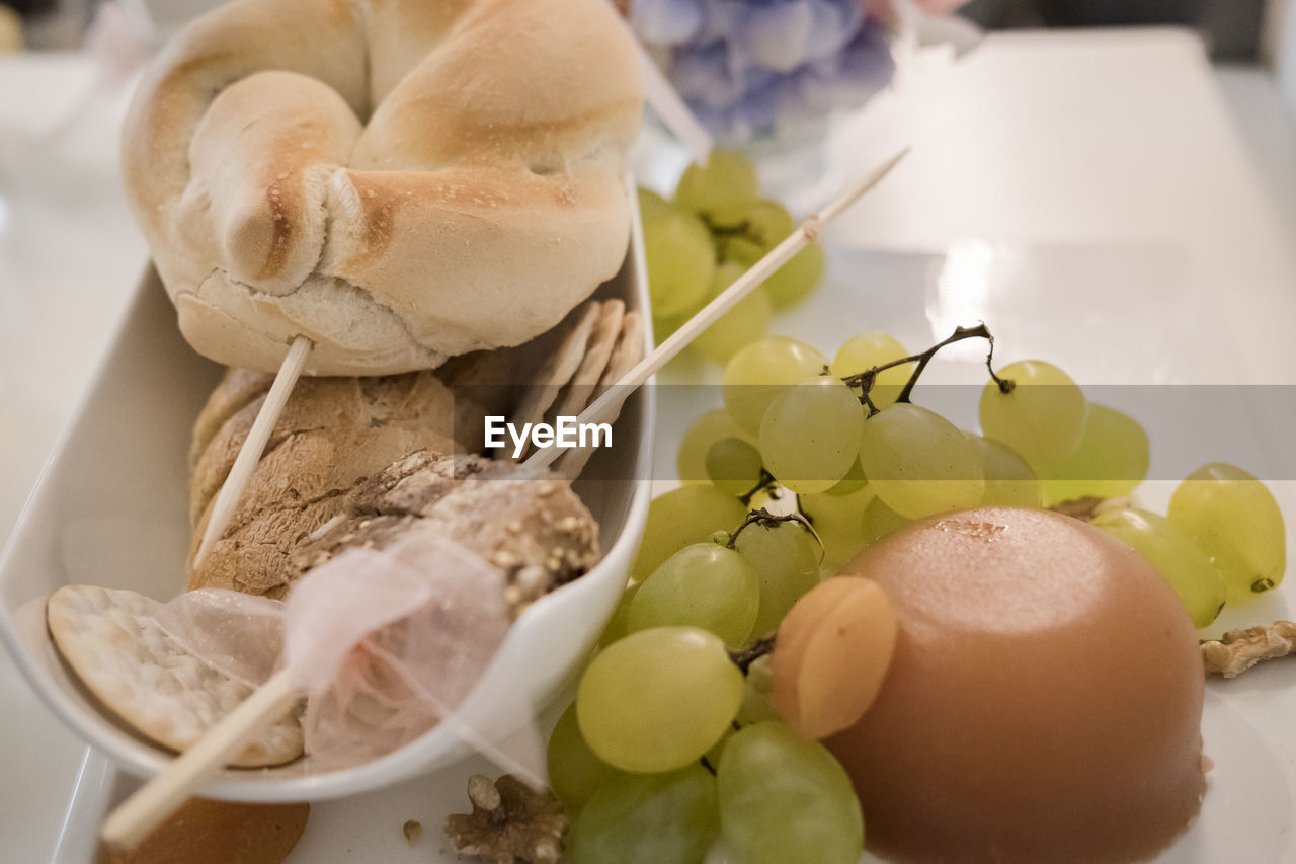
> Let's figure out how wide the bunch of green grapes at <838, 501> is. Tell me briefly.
Close to 10.5 cm.
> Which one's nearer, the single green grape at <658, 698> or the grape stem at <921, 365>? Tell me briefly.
The single green grape.
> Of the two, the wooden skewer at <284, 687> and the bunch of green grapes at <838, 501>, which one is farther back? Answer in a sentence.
My answer is the bunch of green grapes.
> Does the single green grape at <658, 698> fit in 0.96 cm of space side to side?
No.
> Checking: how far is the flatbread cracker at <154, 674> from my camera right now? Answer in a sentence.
Its depth is about 19.9 cm.
